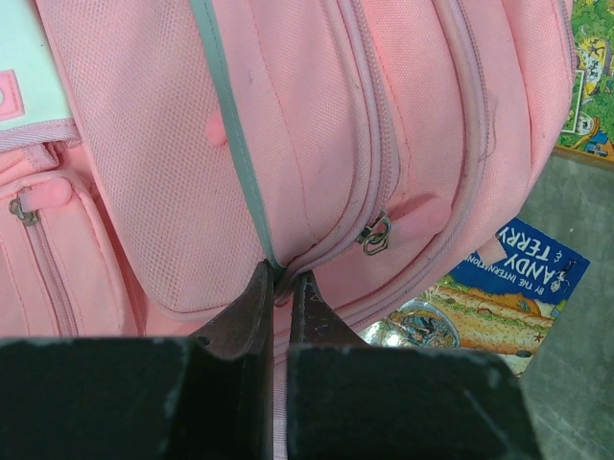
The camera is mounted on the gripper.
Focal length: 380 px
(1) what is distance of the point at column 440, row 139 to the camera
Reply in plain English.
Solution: The depth of the point at column 440, row 139 is 143 millimetres.
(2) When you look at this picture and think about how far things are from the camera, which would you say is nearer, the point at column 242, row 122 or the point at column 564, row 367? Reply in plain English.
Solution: Comparing how far the point at column 242, row 122 and the point at column 564, row 367 are from the camera, the nearer is the point at column 242, row 122.
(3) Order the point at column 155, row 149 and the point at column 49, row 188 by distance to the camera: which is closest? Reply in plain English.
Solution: Looking at the point at column 155, row 149 and the point at column 49, row 188, the camera sits closer to the point at column 155, row 149.
